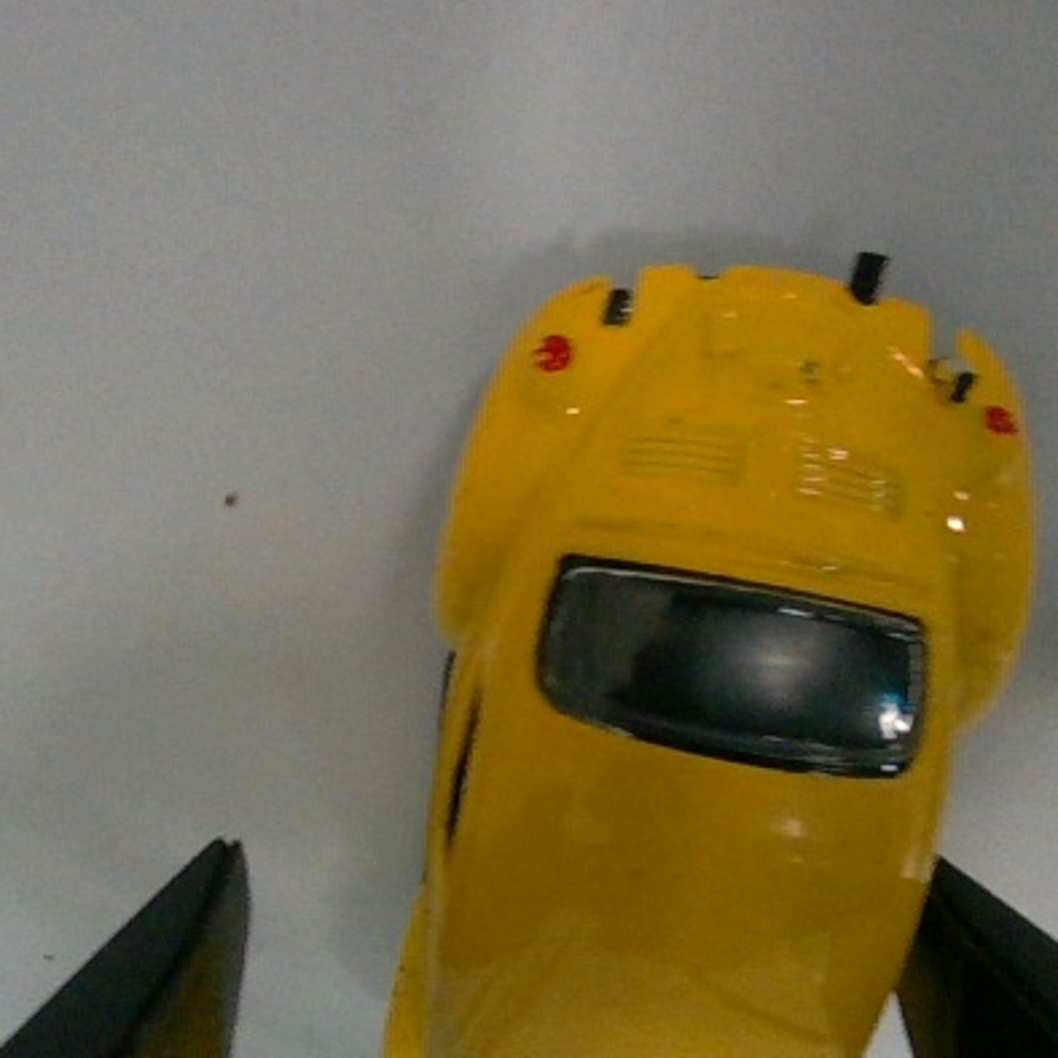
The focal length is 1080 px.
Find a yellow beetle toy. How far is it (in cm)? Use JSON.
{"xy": [718, 772], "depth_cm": 7.3}
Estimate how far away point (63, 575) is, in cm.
12.0
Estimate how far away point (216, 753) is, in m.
0.13
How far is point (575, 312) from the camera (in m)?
0.08
